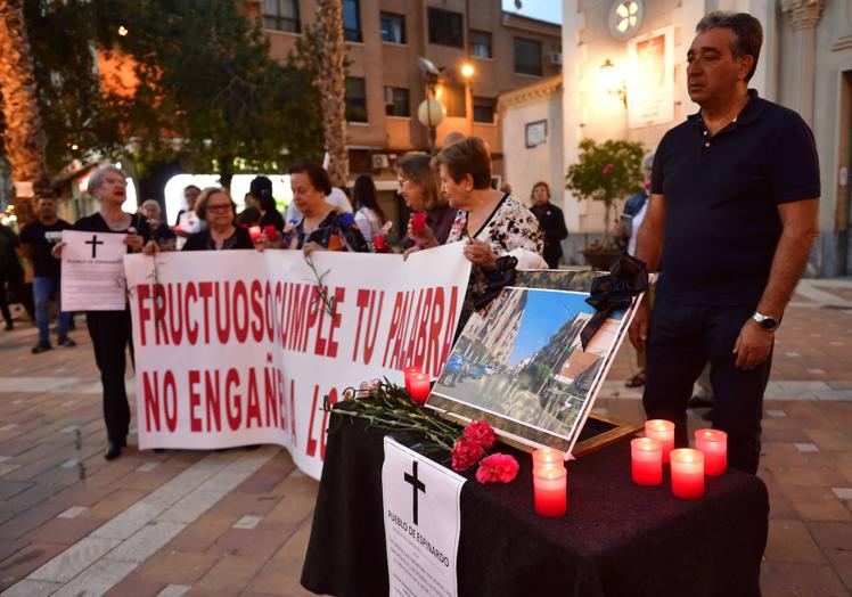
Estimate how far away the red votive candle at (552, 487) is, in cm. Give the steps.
Opposite edges: (550, 464), (550, 517)
True span ≈ 12.0 cm
Apparent span = 517 - 464 = 53 px
Focal length ≈ 610 px
Depth = focal length × true span / apparent span = 610 × 12.0 / 53 = 138.1 cm
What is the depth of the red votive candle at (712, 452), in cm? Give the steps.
Opposite edges: (710, 428), (710, 476)
True span ≈ 12.3 cm
Apparent span = 476 - 428 = 48 px
Depth = focal length × true span / apparent span = 610 × 12.3 / 48 = 156.3 cm
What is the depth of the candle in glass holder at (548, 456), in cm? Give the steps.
Opposite edges: (532, 459), (564, 454)
True span ≈ 7.9 cm
Apparent span = √((564 - 532)² + (459 - 454)²) = 32 px
Depth = focal length × true span / apparent span = 610 × 7.9 / 32 = 150.6 cm
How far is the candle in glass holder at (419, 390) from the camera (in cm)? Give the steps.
Opposite edges: (420, 372), (420, 404)
True span ≈ 11.5 cm
Apparent span = 404 - 372 = 32 px
Depth = focal length × true span / apparent span = 610 × 11.5 / 32 = 219.2 cm
